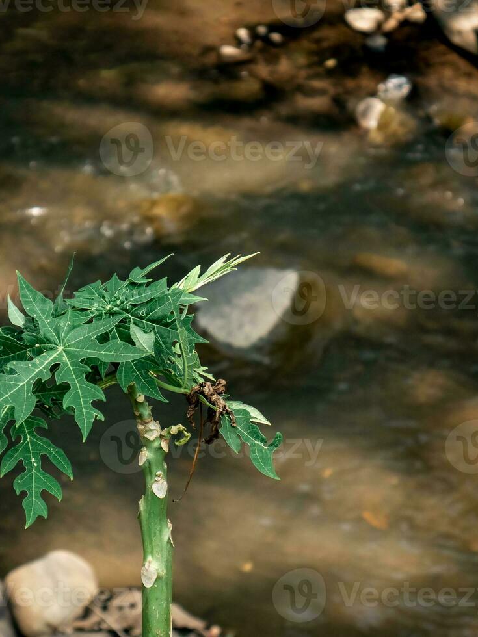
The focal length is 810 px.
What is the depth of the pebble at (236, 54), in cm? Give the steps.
Opposite edges: (218, 53), (251, 53)
Physical size ≈ 26.7 cm
Size in pixels = 251 − 218 = 33 px
Distance = focal length × physical size / size in pixels = 810 × 26.7 / 33 = 655.4 cm
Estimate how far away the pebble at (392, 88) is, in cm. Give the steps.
Opposite edges: (376, 88), (412, 88)
Physical size ≈ 26.7 cm
Size in pixels = 412 − 376 = 36 px
Distance = focal length × physical size / size in pixels = 810 × 26.7 / 36 = 600.8 cm
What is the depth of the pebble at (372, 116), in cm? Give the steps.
Opposite edges: (376, 97), (361, 129)
Physical size ≈ 26.1 cm
Size in pixels = √((376 − 361)² + (129 − 97)²) = 35 px
Distance = focal length × physical size / size in pixels = 810 × 26.1 / 35 = 604.0 cm
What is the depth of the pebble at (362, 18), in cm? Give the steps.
Opposite edges: (343, 16), (384, 21)
Physical size ≈ 33.5 cm
Size in pixels = √((384 − 343)² + (21 − 16)²) = 41 px
Distance = focal length × physical size / size in pixels = 810 × 33.5 / 41 = 661.8 cm
